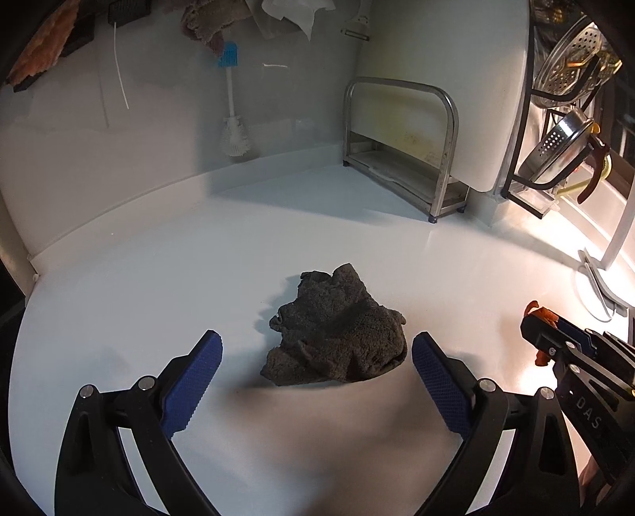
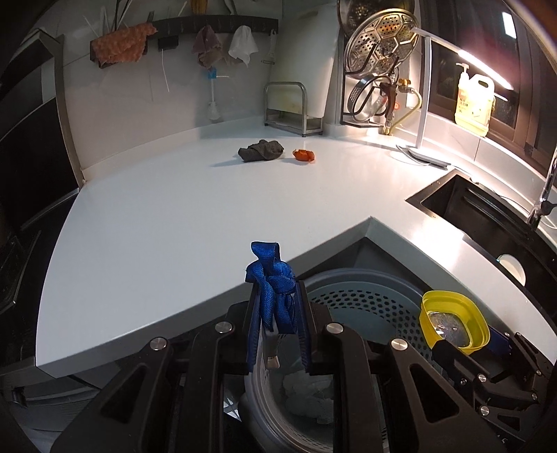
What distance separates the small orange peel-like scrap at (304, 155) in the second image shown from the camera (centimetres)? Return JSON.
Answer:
{"value_cm": 41.3}
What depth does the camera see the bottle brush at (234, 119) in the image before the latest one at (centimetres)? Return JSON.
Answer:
{"value_cm": 29.4}
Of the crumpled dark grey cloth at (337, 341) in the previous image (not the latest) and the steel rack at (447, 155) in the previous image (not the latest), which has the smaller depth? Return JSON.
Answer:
{"value": "crumpled dark grey cloth"}
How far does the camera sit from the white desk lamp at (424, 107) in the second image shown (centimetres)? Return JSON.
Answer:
{"value_cm": 42.5}
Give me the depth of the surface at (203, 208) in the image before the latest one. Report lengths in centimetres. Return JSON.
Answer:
{"value_cm": 32.5}
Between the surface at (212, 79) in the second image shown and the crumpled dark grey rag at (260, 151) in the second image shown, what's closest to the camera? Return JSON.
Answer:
{"value": "crumpled dark grey rag at (260, 151) in the second image shown"}
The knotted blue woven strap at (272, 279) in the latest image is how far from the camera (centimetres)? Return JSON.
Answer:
{"value_cm": 11.2}
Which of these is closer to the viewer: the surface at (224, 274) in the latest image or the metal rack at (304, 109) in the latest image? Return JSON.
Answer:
{"value": "surface at (224, 274) in the latest image"}
